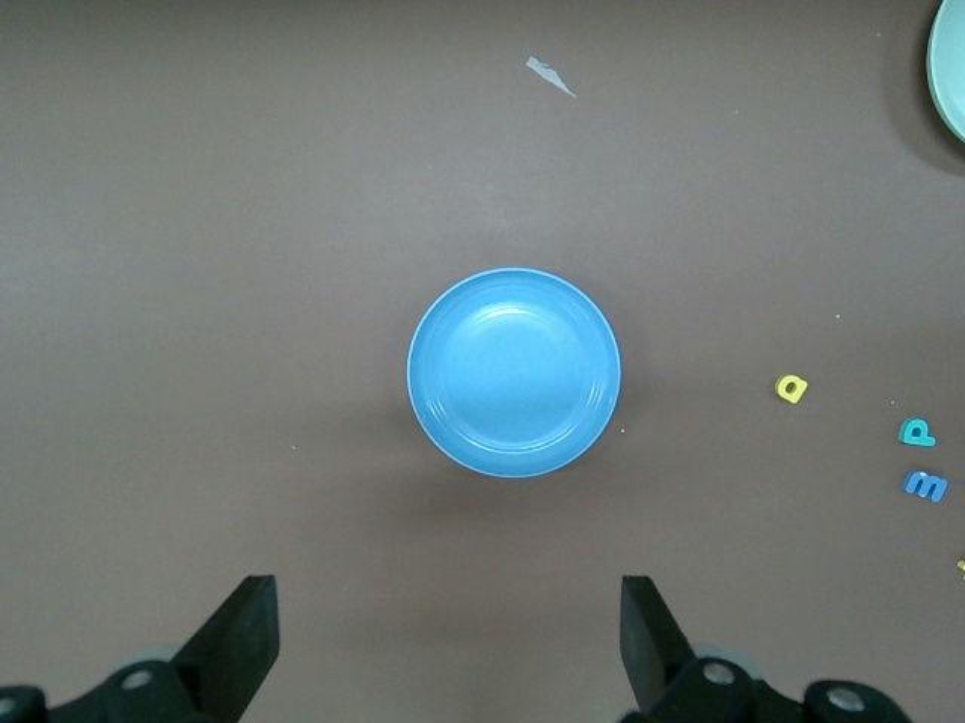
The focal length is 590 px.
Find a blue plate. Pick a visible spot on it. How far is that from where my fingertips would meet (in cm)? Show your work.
Where the fingertips would meet: pixel (450, 588), depth ~ 16.4 cm
Blue plate: pixel (514, 354), depth ~ 56.1 cm
Forward = object depth - fingertip depth = 56.1 - 16.4 = 39.7 cm
Right of the fingertips ~ 3.7 cm
Down from the fingertips ~ -7.5 cm
Total distance = sqrt(forward**2 + right**2 + down**2) = sqrt(39.7**2 + 3.7**2 + (-7.5)**2) = 40.6 cm
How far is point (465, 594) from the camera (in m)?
0.599
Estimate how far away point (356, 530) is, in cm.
59.2
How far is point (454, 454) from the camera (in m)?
0.559
